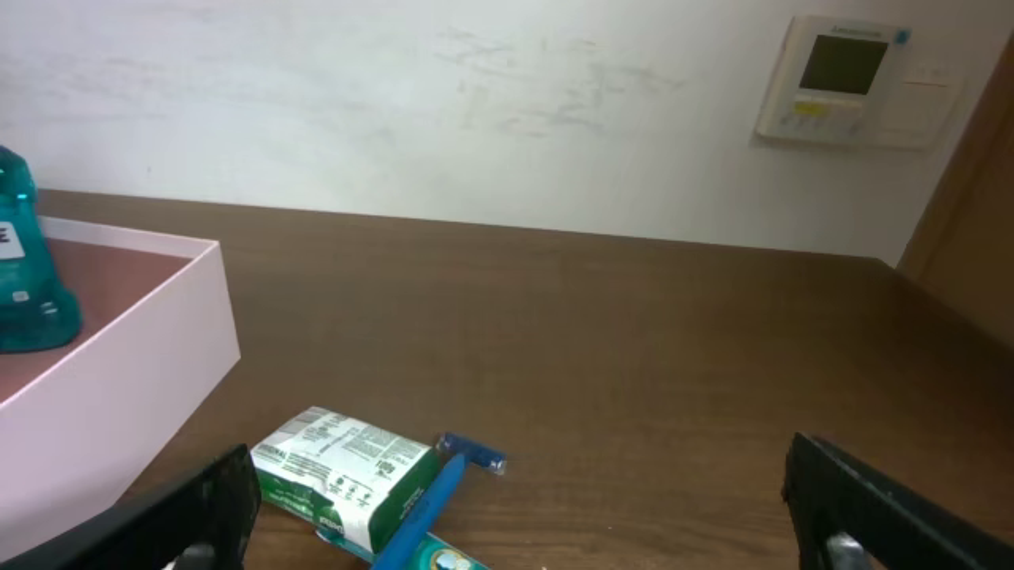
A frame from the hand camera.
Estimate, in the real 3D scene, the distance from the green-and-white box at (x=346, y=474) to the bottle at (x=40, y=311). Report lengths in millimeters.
259 millimeters

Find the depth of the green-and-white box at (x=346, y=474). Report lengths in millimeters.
248 millimeters

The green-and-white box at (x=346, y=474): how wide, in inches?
2.2 inches

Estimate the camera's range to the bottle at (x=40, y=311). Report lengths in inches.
13.3 inches

